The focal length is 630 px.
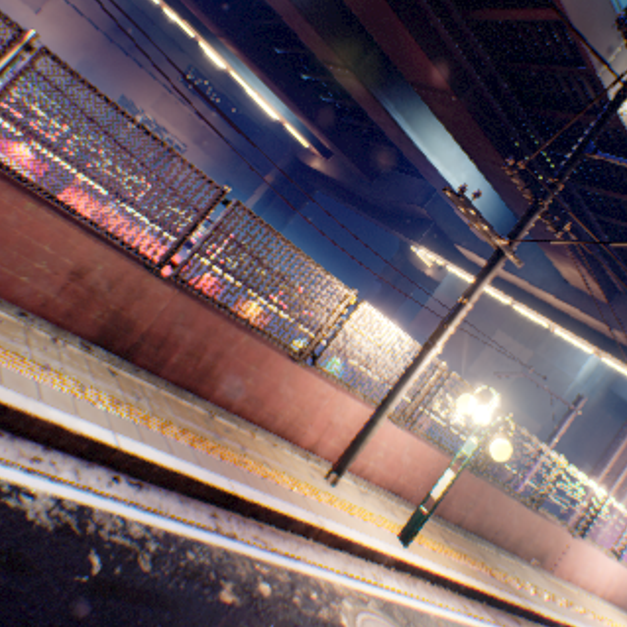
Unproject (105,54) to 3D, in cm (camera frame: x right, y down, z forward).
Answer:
(-1482, -1903, 4575)

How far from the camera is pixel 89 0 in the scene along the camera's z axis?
144 ft

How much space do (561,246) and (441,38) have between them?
30.7 feet

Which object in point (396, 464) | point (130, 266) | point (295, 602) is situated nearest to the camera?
point (295, 602)

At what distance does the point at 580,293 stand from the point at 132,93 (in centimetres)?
3779

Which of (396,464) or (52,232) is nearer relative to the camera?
(52,232)

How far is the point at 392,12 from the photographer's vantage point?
44.3 feet

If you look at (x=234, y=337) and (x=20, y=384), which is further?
(x=234, y=337)

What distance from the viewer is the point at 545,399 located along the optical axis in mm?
33415

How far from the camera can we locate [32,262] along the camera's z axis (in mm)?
6855

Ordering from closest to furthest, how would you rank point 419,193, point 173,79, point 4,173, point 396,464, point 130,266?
1. point 4,173
2. point 130,266
3. point 396,464
4. point 419,193
5. point 173,79

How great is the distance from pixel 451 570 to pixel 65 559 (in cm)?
653

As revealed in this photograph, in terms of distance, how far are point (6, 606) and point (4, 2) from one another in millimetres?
47668

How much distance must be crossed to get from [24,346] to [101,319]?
1.16 meters

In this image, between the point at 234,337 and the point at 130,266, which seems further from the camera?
the point at 234,337

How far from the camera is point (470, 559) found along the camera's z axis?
11026mm

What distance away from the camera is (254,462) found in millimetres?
7865

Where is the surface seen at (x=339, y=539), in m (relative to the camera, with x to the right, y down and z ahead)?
(0.38, 2.54, 7.86)

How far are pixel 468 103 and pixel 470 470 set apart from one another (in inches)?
358

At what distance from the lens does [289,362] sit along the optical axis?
8.94 m

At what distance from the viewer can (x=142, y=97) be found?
4821 cm

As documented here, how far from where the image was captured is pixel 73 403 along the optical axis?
238 inches

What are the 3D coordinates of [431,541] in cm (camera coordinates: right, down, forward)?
(192, 344, 1027)
